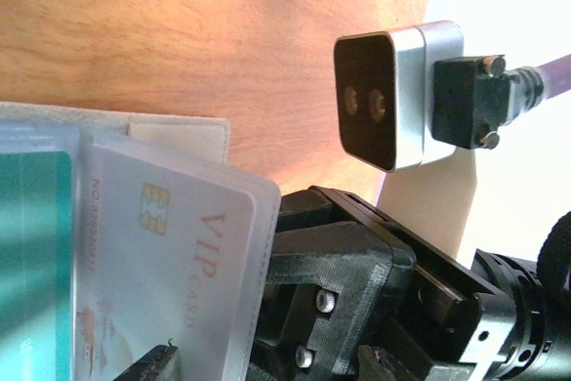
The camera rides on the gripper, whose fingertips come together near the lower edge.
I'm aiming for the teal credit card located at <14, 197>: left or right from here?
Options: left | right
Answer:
left
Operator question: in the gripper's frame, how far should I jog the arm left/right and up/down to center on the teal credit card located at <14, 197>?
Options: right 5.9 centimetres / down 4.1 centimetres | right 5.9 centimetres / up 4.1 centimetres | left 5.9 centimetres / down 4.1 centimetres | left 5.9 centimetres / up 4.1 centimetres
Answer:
left 5.9 centimetres / up 4.1 centimetres
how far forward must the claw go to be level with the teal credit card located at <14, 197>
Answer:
1.1 centimetres.
